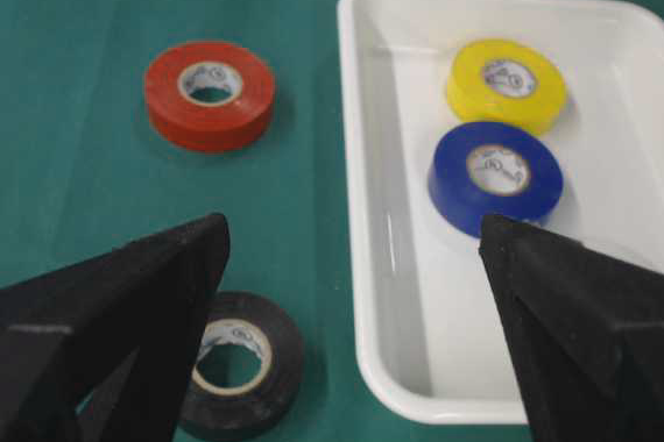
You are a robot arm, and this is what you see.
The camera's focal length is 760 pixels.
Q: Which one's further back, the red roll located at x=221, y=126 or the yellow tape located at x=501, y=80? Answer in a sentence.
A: The yellow tape is the farther one.
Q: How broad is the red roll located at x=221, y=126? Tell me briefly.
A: Something like 69 mm.
